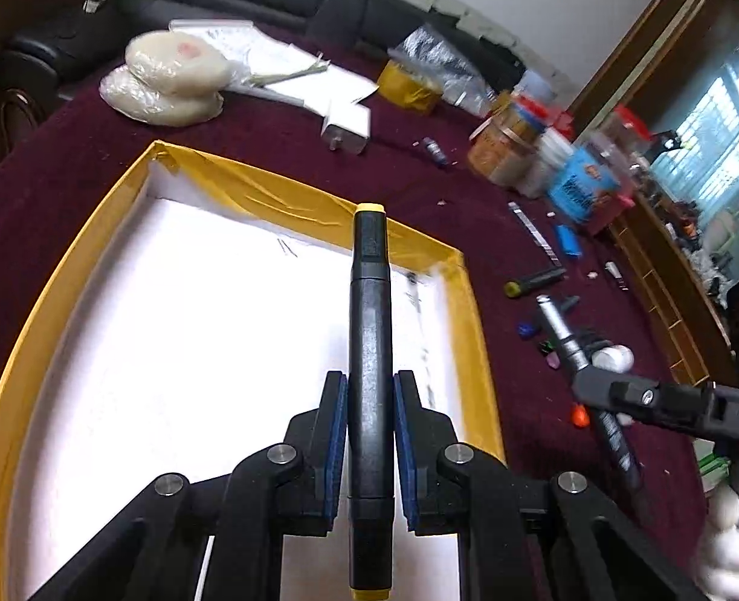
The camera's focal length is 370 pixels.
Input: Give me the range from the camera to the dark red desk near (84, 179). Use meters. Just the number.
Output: 0.188
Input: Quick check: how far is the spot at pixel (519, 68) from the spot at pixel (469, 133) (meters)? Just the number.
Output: 1.233
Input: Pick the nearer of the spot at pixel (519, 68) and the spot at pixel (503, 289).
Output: spot at pixel (503, 289)
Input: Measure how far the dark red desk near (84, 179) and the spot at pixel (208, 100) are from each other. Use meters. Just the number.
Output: 0.145
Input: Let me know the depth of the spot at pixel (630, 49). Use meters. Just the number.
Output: 1.113
